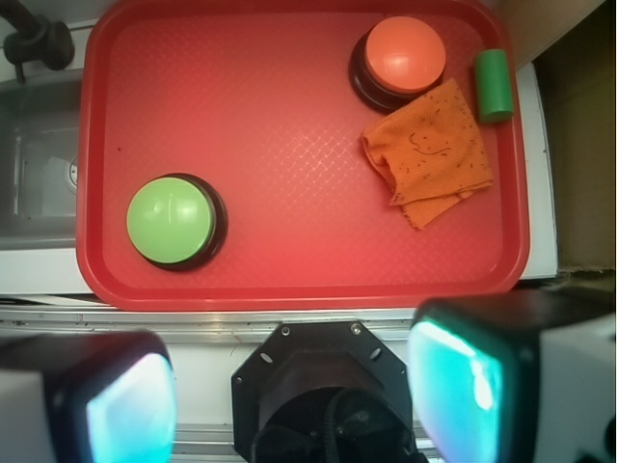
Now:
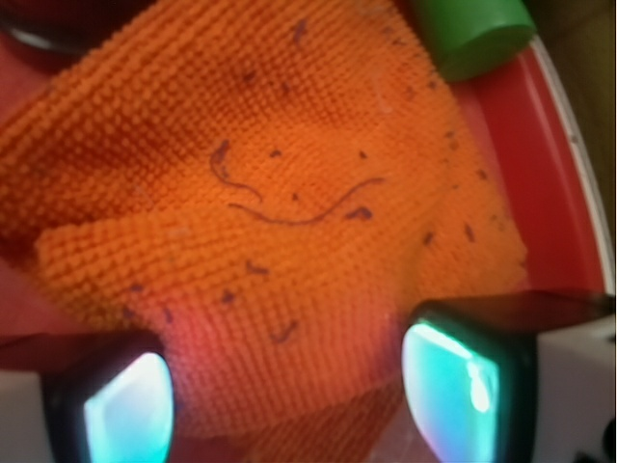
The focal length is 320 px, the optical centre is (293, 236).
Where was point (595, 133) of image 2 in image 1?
[558, 149]
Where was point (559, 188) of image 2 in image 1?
[513, 163]
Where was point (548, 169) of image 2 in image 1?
[511, 156]
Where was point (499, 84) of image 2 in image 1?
[502, 126]
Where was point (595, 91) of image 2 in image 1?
[562, 131]
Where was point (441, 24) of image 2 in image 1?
[481, 107]
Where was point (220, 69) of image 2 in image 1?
[415, 119]
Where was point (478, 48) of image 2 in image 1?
[491, 115]
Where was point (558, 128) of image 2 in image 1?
[519, 143]
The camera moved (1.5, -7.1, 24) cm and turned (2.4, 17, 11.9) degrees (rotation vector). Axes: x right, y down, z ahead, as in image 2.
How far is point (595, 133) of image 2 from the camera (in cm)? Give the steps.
In image 1: (558, 149)
Lens distortion: too large to triangulate
Depth ≈ 12.3 cm
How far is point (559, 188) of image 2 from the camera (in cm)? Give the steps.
In image 1: (513, 163)
Lens distortion: too large to triangulate
Depth ≈ 9.1 cm
